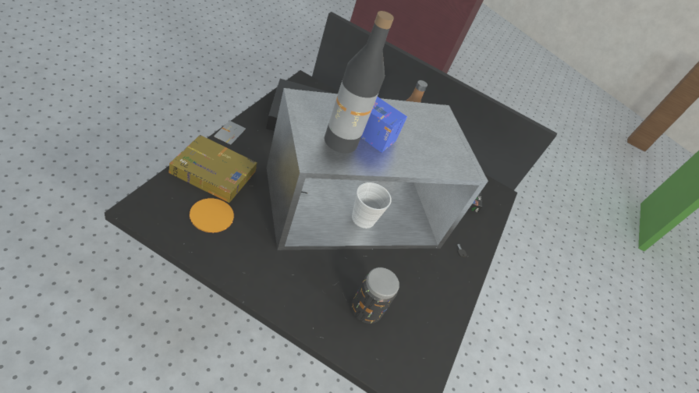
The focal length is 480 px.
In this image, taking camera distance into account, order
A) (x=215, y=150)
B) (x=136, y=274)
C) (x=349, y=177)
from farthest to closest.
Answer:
(x=136, y=274) → (x=215, y=150) → (x=349, y=177)

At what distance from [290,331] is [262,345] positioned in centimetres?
73.5

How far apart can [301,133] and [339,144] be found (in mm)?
90

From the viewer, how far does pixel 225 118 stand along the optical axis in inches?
95.14

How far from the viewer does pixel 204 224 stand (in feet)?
3.716

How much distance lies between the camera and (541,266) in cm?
234.2

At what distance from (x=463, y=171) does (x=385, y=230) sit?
273 mm

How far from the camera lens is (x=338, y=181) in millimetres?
1338

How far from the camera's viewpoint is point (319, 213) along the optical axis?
1240 mm

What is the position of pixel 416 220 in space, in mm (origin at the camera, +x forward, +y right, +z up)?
(1322, 186, -66)

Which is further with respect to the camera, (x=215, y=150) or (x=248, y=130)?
(x=248, y=130)

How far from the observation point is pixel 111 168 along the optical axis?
6.615 feet

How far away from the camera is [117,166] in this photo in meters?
2.031

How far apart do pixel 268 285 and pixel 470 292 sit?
51.5 centimetres

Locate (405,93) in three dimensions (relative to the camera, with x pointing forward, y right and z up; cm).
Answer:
(169.8, 19.7, 36.6)

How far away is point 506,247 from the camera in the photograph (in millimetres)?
2360

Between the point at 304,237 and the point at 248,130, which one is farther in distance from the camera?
the point at 248,130

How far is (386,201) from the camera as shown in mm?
1229

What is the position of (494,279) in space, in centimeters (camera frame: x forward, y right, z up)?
(220.0, 66.7, -38.1)

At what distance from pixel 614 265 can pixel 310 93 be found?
6.850 ft

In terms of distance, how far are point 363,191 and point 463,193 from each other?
0.826 feet

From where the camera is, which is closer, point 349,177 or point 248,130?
point 349,177

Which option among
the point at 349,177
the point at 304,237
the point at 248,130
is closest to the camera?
the point at 349,177
